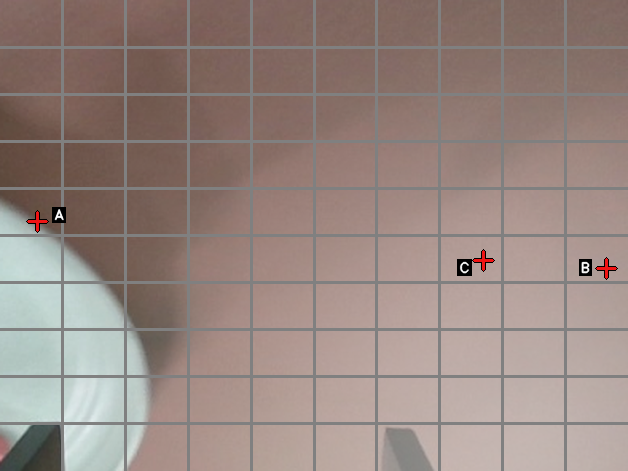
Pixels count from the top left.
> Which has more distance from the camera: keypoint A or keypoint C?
keypoint C
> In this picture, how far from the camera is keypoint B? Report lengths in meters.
0.292 meters
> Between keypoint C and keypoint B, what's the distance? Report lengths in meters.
0.070 meters
